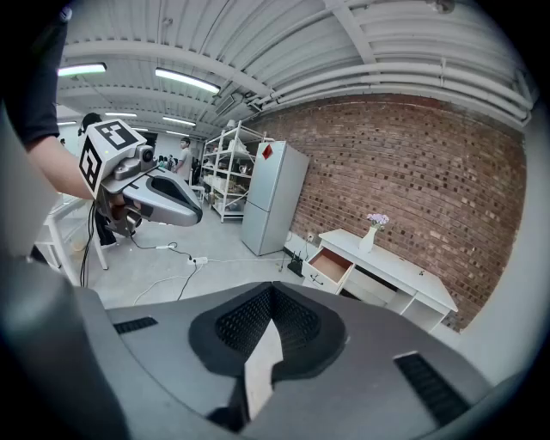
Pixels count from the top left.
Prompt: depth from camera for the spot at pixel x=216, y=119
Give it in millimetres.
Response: 4089mm

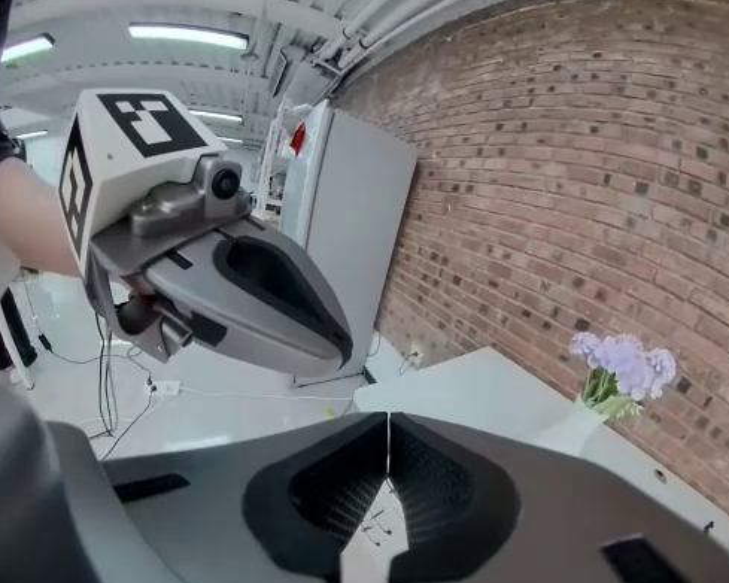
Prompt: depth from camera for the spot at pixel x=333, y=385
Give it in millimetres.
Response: 1463mm

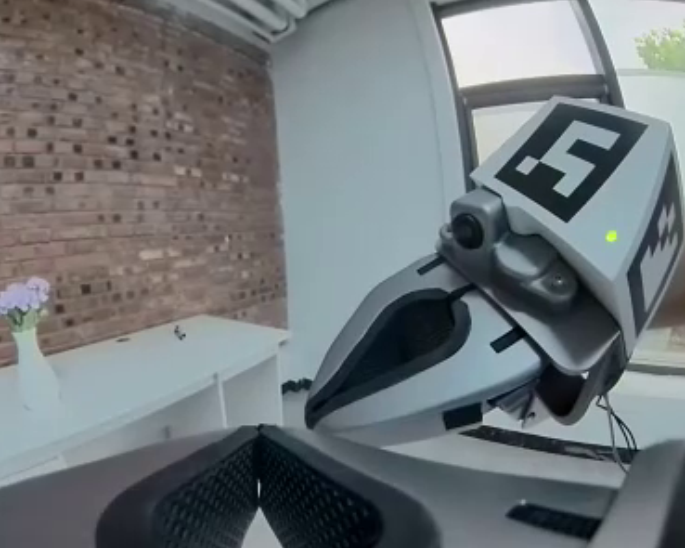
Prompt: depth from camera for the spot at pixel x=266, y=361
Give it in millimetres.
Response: 1113mm

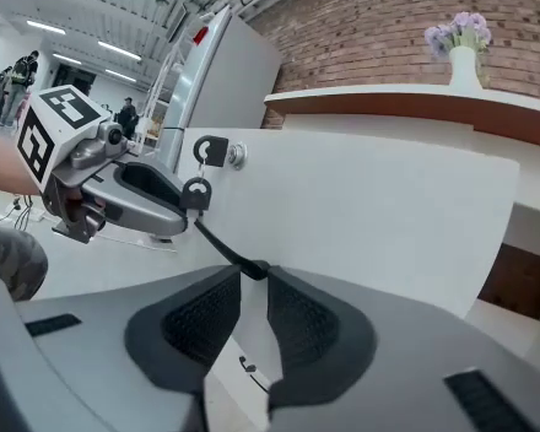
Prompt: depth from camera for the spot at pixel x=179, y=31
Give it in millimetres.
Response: 2088mm

